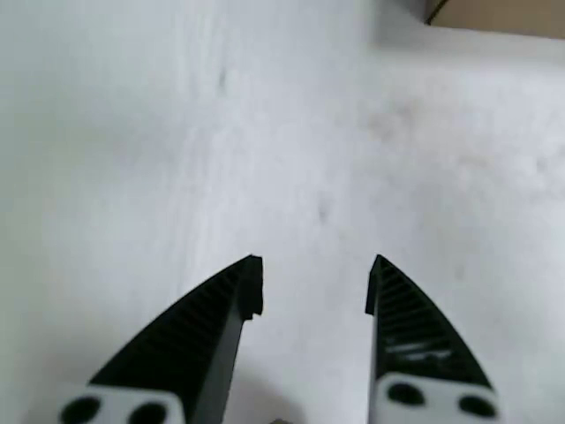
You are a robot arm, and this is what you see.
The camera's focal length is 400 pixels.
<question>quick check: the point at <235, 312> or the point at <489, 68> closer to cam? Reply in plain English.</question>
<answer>It's the point at <235, 312>.</answer>
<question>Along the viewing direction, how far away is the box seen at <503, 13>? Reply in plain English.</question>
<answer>Depth: 22.6 cm.</answer>
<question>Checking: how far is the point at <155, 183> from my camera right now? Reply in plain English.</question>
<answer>Depth: 25.8 cm.</answer>
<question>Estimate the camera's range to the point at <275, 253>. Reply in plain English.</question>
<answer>I'd estimate 25.7 cm.</answer>
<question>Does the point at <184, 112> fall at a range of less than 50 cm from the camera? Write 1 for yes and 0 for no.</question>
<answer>1</answer>
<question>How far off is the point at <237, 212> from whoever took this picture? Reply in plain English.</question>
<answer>The depth is 25.7 cm.</answer>
